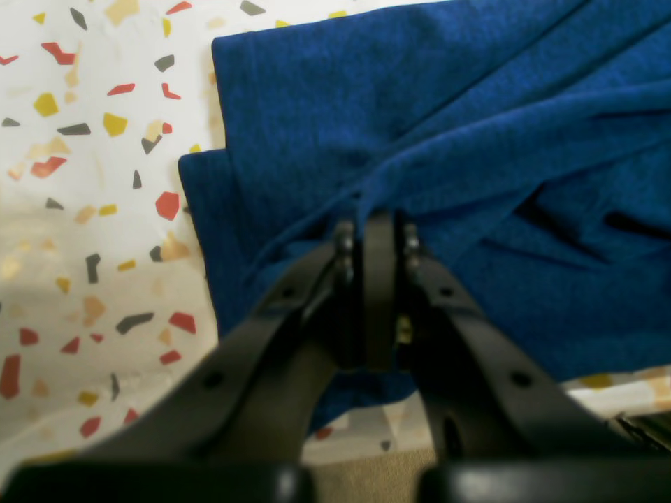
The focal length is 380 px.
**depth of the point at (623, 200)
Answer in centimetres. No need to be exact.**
14 centimetres

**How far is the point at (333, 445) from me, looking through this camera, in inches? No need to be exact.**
7 inches

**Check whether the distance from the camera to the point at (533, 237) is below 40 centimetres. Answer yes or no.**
yes

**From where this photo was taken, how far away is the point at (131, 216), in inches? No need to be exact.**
8 inches

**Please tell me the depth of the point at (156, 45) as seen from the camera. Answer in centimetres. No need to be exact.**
20 centimetres

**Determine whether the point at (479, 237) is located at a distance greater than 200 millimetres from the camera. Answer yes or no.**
no

